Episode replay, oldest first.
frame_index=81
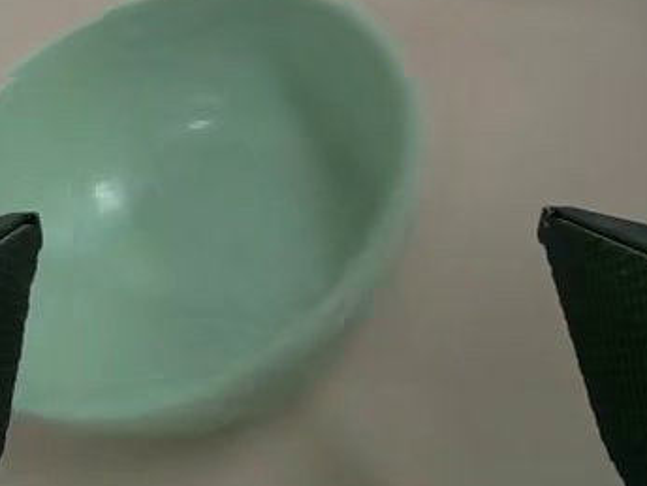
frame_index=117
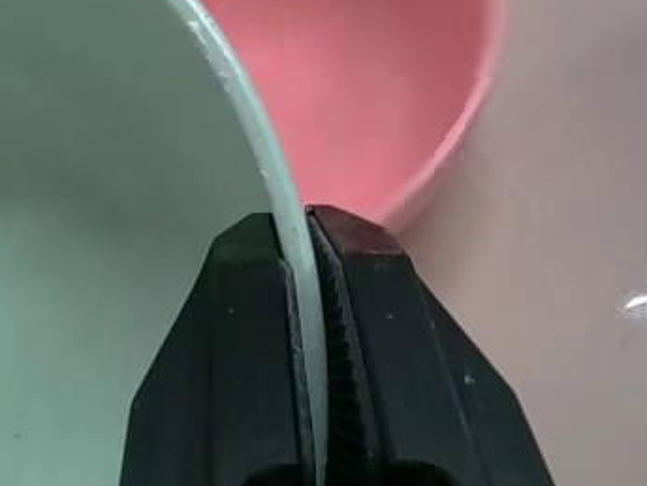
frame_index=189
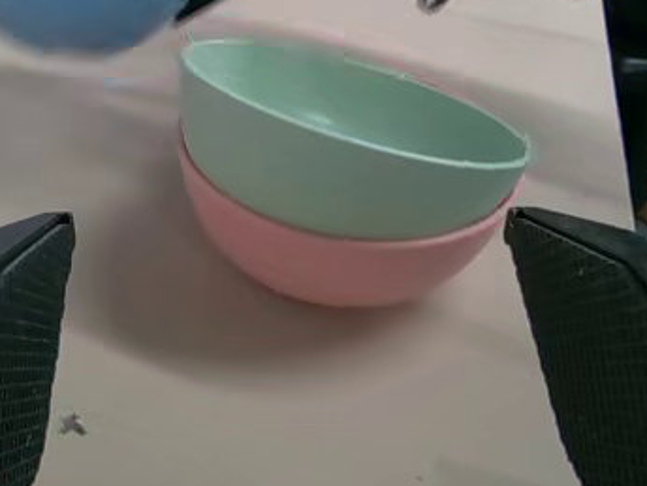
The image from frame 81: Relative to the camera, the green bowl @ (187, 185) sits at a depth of 24 cm.
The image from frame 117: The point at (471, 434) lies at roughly 7 cm from the camera.
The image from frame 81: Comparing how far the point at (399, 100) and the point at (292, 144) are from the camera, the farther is the point at (292, 144).
